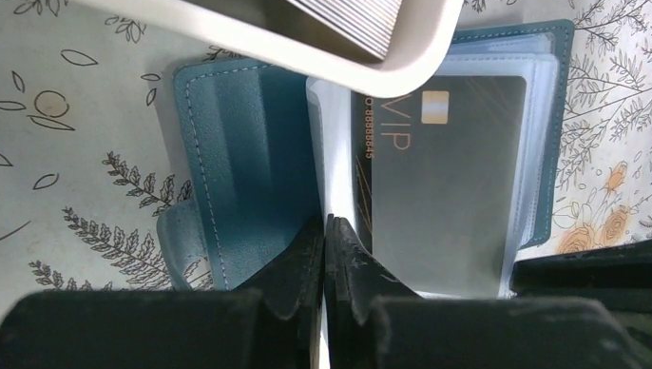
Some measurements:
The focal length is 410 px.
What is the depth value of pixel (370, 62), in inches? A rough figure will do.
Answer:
3 inches
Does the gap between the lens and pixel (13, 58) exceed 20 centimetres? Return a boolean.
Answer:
false
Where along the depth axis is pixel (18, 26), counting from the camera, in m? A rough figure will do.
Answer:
0.10 metres
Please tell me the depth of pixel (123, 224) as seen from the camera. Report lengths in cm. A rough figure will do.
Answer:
13 centimetres
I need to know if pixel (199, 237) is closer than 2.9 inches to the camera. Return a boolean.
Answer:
false
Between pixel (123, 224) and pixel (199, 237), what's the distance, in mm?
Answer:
24 millimetres
